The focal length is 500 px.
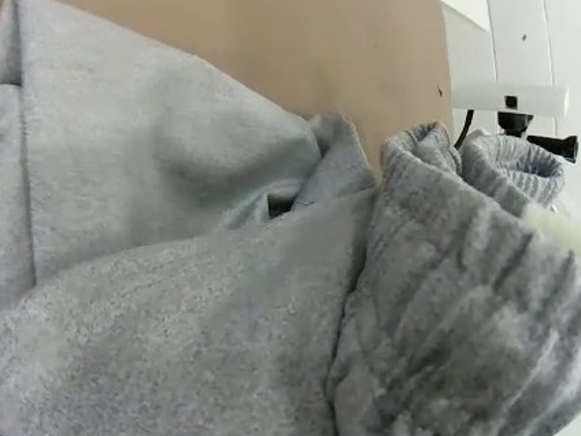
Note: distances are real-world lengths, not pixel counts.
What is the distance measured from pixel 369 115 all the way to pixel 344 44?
74 millimetres

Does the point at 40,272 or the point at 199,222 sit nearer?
the point at 40,272

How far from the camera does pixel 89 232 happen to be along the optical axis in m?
0.171

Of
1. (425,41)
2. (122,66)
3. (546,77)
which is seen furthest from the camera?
(546,77)

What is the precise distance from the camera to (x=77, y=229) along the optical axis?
166 mm

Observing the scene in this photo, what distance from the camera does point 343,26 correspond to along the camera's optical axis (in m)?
0.384

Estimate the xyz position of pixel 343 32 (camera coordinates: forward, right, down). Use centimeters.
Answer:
(38.4, 4.2, -15.1)

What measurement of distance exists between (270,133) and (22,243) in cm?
16.1

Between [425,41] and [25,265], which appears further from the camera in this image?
[425,41]

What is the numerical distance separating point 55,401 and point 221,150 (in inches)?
6.51

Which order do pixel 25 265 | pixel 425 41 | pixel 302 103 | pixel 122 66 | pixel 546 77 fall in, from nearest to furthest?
pixel 25 265 → pixel 122 66 → pixel 302 103 → pixel 425 41 → pixel 546 77

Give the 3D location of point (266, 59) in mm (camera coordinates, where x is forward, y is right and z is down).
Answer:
(288, -15, -95)

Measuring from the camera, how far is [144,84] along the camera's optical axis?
198mm

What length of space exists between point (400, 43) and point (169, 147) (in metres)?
0.380

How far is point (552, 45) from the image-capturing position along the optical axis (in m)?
1.110

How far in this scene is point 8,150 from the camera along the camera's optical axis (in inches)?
5.67

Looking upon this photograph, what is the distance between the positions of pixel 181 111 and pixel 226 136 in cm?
3.4

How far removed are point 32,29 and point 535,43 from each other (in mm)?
1287

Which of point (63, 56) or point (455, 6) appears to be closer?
point (63, 56)

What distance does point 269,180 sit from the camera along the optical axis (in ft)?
0.928

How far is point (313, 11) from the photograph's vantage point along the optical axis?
13.36 inches

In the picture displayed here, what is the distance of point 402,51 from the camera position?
51.1 cm

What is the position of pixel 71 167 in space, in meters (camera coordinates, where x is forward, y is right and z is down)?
(0.166, -0.079, -0.018)
